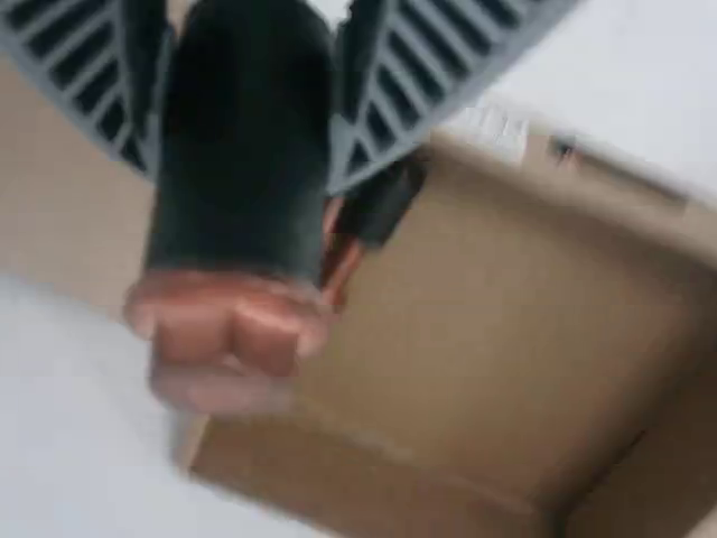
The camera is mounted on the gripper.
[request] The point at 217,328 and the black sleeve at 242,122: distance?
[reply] 3.1 centimeters.
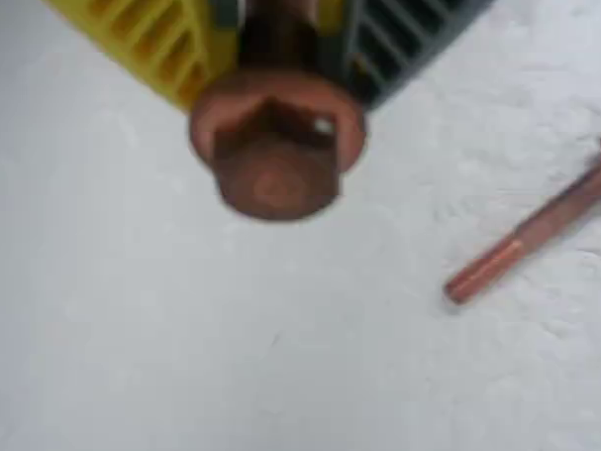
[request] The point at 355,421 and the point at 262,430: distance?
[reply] 6.0 centimeters.
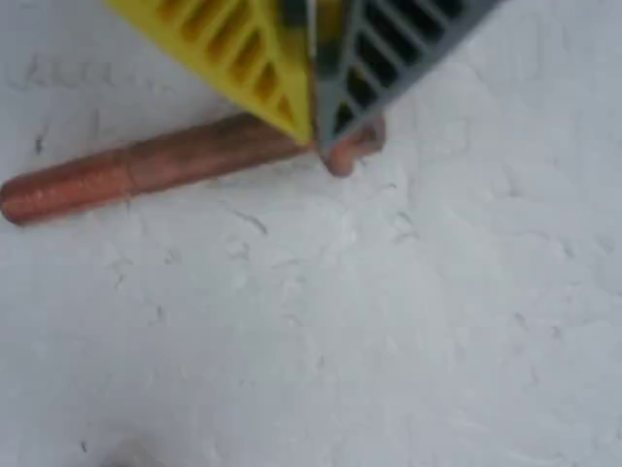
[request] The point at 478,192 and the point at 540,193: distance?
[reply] 1.6 centimeters.
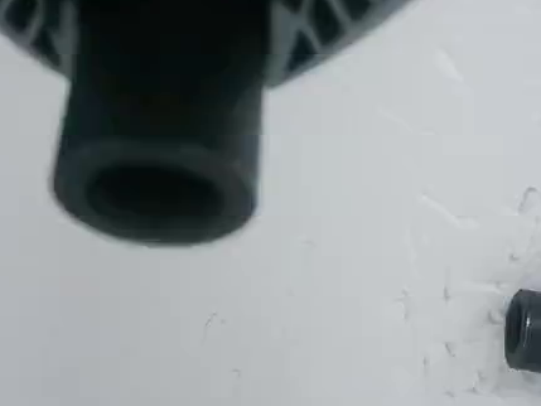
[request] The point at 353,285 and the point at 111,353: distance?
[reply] 11.4 centimeters.
